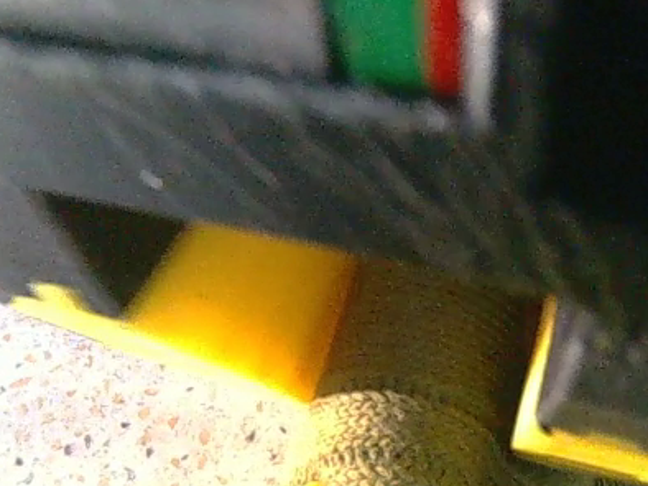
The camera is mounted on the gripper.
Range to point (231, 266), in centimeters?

7.7

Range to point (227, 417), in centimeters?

13.5

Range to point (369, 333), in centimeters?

9.0

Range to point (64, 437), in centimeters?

13.9

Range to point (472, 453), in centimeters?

8.0

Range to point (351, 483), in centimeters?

7.8

